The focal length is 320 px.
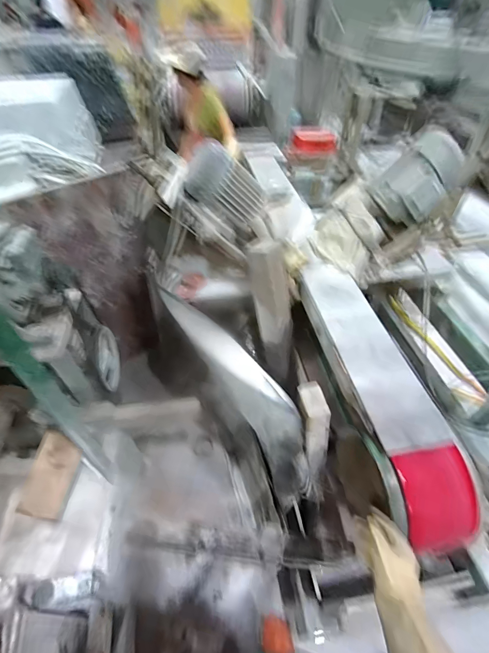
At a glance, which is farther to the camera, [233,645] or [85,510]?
[233,645]

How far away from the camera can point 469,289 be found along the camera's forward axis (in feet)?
7.296

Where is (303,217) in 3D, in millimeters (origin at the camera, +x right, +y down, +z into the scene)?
(181, -336, 991)

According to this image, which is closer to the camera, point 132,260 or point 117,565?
point 117,565

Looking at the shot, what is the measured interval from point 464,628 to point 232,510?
861 mm

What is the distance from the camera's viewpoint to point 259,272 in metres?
0.952

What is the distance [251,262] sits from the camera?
3.136ft

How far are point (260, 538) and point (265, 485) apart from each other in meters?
0.258

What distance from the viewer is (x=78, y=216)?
105.3 centimetres

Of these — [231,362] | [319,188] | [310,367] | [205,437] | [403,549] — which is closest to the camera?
[403,549]

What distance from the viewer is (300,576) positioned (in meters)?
0.930

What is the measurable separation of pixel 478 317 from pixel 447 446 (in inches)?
77.37

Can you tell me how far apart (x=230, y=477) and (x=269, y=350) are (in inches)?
24.73

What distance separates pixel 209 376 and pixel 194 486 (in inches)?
17.80

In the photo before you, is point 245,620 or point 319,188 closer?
point 245,620

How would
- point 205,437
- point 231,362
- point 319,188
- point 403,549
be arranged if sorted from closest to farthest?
1. point 403,549
2. point 231,362
3. point 205,437
4. point 319,188

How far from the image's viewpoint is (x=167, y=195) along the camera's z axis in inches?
31.97

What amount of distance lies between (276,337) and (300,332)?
0.823ft

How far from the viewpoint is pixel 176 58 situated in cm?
193.0

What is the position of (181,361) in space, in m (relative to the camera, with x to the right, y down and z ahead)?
(-0.316, 0.174, 1.600)

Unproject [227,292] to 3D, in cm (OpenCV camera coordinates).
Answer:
(-5.7, -11.4, 106.1)

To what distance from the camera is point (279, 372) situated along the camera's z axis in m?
1.070

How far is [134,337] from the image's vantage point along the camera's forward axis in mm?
1625
